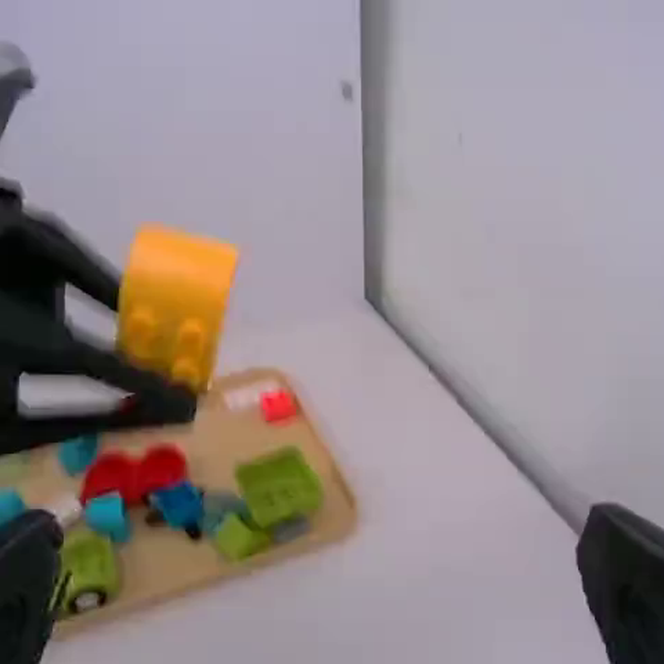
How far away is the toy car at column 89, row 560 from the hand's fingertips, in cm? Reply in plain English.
The distance from the fingertips to the toy car at column 89, row 560 is 42.0 cm.
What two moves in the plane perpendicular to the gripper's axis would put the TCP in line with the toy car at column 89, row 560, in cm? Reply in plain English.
Aligning the claw with the toy car at column 89, row 560 in the gripper's frame takes 19.0 cm to the left and 28.3 cm down.
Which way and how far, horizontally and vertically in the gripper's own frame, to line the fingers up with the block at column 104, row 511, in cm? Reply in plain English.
The sideways and vertical offset from the gripper's axis to the block at column 104, row 511 is 19.1 cm to the left and 27.0 cm down.
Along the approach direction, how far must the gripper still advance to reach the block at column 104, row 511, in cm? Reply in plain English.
The remaining forward travel before the fingers are even with the block at column 104, row 511 is 28.9 cm.
